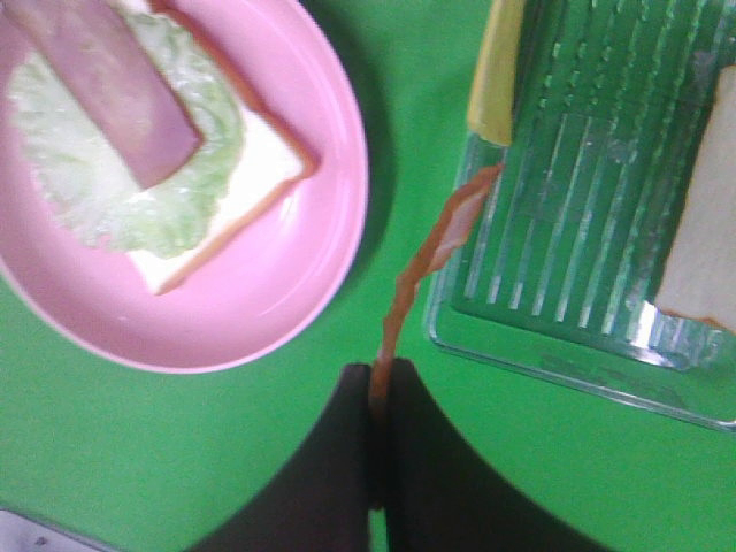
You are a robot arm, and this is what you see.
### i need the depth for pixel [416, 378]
Estimated at 10.8 centimeters.

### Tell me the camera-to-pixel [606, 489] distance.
The camera is 29.2 centimeters from pixel [606, 489].

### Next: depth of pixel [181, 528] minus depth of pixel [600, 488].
By about 5.2 centimeters.

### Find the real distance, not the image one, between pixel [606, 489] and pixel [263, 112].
The distance is about 25.2 centimeters.

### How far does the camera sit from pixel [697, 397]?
27.6 centimeters or so.

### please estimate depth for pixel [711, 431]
Roughly 27.8 centimeters from the viewpoint.

